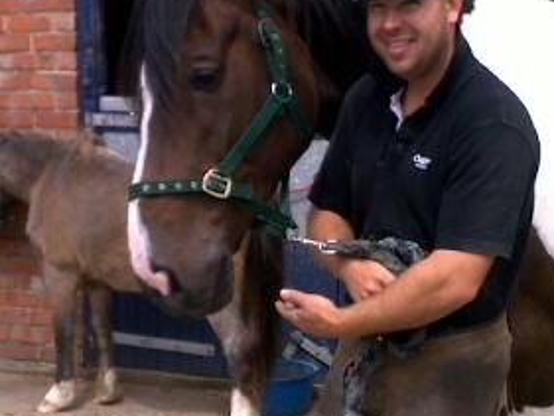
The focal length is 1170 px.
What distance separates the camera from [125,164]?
19.8 ft

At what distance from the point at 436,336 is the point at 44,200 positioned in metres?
3.95

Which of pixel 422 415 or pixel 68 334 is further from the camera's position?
pixel 68 334

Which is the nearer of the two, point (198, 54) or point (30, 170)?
point (198, 54)

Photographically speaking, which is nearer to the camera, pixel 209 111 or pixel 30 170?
pixel 209 111

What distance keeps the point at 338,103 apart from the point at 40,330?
415cm

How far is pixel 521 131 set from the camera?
2.37 metres

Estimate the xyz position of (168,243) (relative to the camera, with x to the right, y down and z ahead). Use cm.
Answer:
(-24, 8, 258)

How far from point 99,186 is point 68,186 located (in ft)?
0.66

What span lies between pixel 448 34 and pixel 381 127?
26cm

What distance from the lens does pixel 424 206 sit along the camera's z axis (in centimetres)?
244

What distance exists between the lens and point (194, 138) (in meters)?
2.65

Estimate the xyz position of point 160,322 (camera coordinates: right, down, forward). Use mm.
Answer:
(-631, 625, 6405)

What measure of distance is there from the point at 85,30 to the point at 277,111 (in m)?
3.90

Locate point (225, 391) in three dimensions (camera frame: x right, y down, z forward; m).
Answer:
(-0.28, 1.00, 6.37)

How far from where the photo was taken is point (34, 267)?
262 inches

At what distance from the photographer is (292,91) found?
9.08 feet

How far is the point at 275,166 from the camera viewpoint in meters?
2.78

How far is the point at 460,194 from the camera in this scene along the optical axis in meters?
2.32

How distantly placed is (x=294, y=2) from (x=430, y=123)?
0.58 meters

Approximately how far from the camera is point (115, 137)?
6.42m
